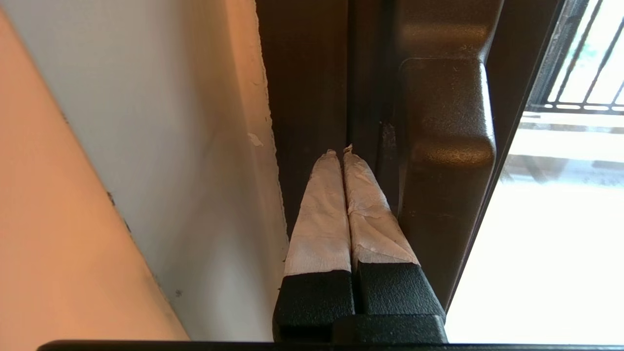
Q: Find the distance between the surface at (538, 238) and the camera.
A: approx. 140.7 centimeters
